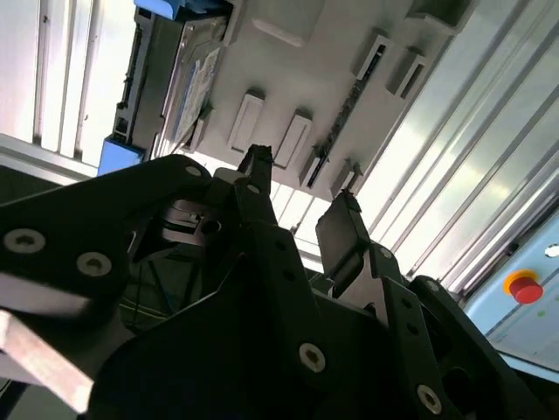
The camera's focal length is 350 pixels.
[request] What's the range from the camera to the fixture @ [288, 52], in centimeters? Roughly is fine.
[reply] 29 centimeters
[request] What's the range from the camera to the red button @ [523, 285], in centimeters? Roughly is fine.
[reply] 37 centimeters
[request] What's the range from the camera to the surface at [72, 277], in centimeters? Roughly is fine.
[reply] 6 centimeters
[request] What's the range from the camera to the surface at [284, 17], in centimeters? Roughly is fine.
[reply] 28 centimeters
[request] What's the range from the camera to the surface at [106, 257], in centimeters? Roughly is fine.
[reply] 7 centimeters
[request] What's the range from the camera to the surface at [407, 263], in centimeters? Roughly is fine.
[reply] 42 centimeters
